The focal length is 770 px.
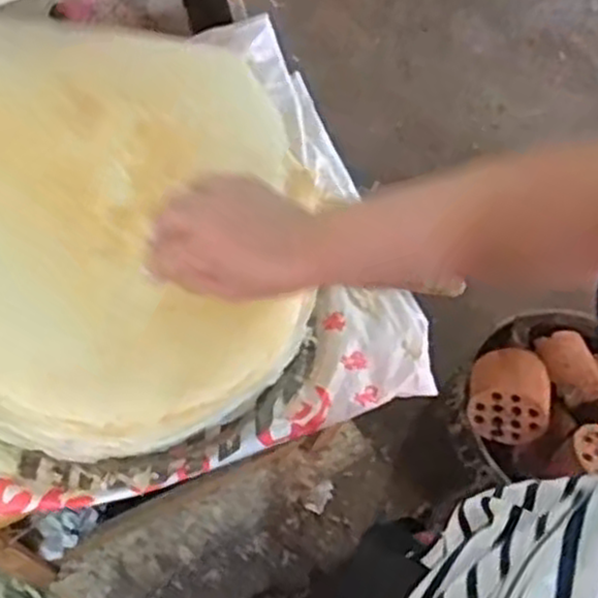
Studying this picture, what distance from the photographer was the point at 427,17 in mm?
1762

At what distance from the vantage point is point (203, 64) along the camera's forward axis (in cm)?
66.4

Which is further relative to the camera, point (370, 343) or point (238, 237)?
point (370, 343)

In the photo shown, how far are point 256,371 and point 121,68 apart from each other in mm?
289

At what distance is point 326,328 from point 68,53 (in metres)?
0.341

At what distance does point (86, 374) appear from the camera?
0.603 m

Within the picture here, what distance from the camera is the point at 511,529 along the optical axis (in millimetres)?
408

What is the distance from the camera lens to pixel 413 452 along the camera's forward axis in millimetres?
1336

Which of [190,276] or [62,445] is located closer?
[190,276]

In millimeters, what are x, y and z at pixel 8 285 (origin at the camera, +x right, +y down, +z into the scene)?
(-221, -10, 566)

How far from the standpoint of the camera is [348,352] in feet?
2.381

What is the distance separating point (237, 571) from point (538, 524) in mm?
951

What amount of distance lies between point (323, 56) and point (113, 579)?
1.131 m

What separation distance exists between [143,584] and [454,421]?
50.2 centimetres

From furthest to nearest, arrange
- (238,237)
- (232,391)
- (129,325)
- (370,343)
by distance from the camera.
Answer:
(370,343)
(232,391)
(129,325)
(238,237)

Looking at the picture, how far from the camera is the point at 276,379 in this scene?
2.262ft

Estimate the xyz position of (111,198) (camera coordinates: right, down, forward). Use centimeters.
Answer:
(-15.0, -7.9, 59.5)

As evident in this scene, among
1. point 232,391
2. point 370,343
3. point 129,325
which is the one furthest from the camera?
point 370,343

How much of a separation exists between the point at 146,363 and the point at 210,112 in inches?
8.56

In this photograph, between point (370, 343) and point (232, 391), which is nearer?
point (232, 391)

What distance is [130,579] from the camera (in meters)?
1.074

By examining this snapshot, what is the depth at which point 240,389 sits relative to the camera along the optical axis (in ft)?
2.191

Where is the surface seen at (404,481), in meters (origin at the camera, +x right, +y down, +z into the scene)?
(0.173, 0.308, 1.350)
